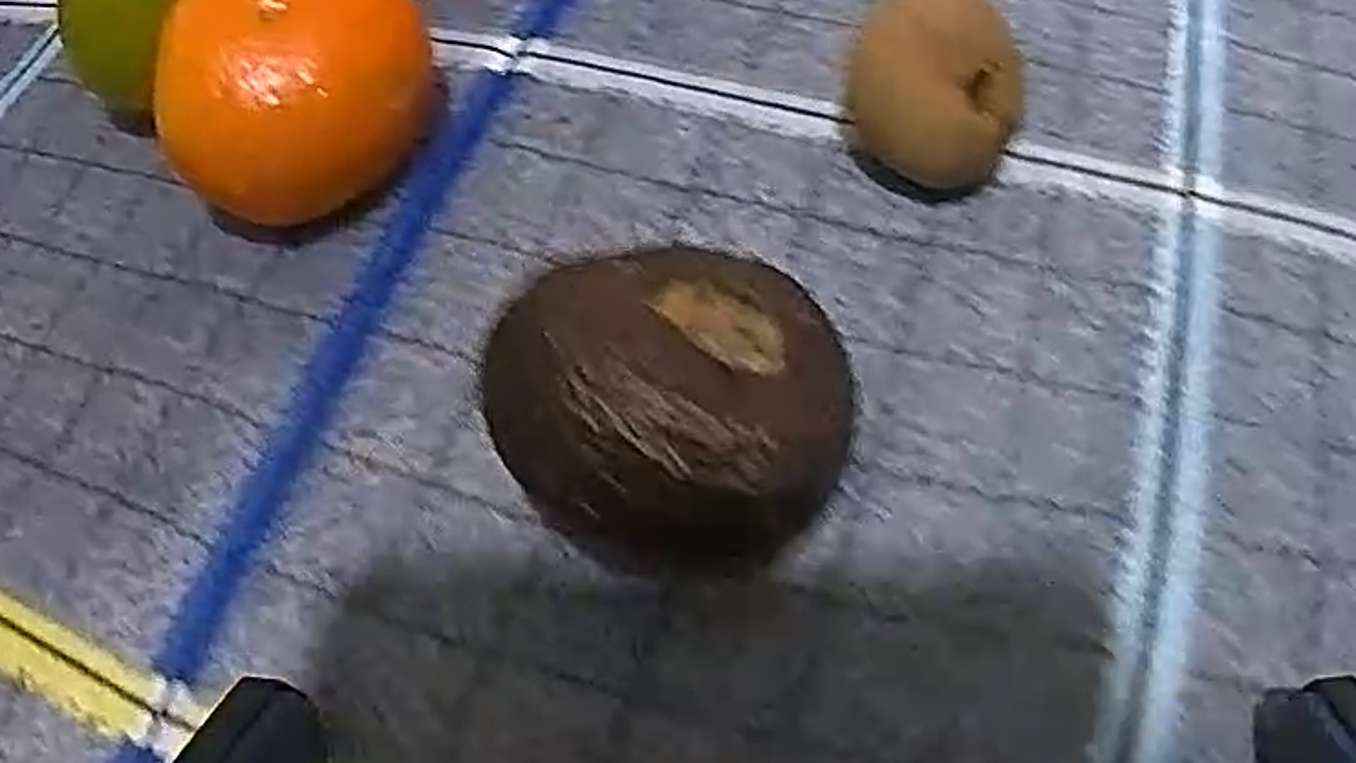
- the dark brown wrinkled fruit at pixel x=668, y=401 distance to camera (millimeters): 105
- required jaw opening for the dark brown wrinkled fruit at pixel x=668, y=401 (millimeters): 38
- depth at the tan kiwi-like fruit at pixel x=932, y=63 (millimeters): 138
